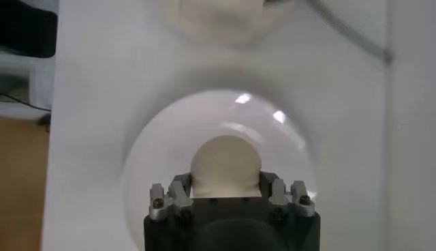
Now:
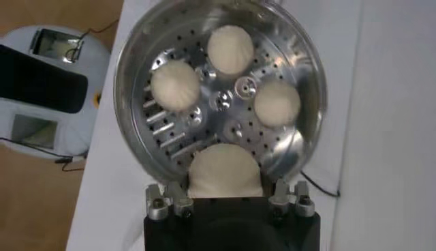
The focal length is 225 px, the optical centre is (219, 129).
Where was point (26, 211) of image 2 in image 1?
[14, 186]
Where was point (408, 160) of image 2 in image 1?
out of view
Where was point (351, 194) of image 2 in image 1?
[404, 63]
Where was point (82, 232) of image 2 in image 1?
[66, 137]
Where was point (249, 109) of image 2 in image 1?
out of view
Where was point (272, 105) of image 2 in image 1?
out of view
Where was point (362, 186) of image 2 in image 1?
[417, 53]
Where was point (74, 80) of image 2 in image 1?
[40, 15]
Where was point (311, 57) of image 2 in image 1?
out of view
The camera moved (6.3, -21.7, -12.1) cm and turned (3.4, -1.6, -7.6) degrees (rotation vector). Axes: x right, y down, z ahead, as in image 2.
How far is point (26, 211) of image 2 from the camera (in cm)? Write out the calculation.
Same point in image 1: (14, 186)
Lens distortion: small
With the camera's turn undone = (14, 186) rotated by (-3.4, 1.6, 7.6) degrees = (16, 172)
Shift in y = 172 - 211 = -39 px
Pixels from centre = 172 - 129 = 43 px
Depth = (focal length × move down - pixels from centre × move ahead) / shift = (225 × (-21.7) - 43 × (-12.1)) / (-39) = (-4882.5 - (-520.3)) / (-39) = -4362.2 / (-39) = 111.9 cm
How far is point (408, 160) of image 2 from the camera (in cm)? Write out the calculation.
Same point in image 1: out of view, so can't triangulate
Depth by eye ≈ 57.8 cm
